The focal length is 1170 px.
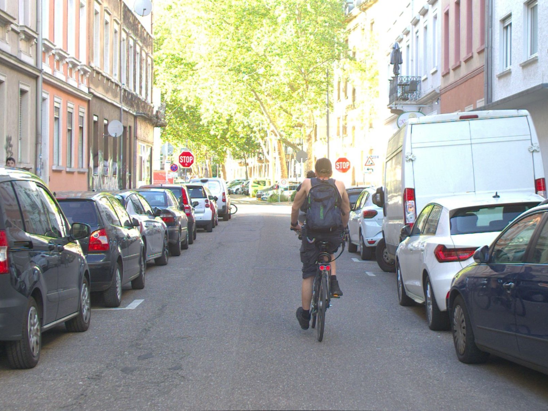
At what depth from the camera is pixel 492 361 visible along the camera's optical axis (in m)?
10.0

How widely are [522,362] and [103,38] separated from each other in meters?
32.7

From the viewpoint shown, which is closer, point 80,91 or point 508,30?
point 508,30

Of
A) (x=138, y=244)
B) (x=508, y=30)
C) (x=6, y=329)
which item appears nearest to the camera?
(x=6, y=329)

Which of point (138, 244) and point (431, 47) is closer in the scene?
point (138, 244)

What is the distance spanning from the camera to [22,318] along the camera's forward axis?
923 cm

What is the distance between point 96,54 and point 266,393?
31774 millimetres

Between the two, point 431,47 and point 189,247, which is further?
point 431,47

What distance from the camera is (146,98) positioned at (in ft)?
173

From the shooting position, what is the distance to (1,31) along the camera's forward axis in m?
25.7

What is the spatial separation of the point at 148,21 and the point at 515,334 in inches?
1805

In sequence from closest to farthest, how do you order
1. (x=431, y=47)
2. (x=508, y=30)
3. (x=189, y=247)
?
(x=189, y=247)
(x=508, y=30)
(x=431, y=47)

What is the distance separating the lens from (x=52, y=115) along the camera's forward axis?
31.1 metres

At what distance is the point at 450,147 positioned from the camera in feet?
53.8

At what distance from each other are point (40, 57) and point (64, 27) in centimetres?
388

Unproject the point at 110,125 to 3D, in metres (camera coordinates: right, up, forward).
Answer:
(-5.89, 2.85, 42.38)

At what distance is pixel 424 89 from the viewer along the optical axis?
45348 mm

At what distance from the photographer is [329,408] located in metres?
8.03

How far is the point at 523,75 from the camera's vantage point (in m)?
27.7

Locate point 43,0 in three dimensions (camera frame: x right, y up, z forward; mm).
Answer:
(-5945, 5251, 30327)

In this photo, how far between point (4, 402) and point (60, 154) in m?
24.9

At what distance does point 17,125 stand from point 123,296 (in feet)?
45.5

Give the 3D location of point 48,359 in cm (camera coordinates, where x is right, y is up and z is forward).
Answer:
(-194, -132, 1009)
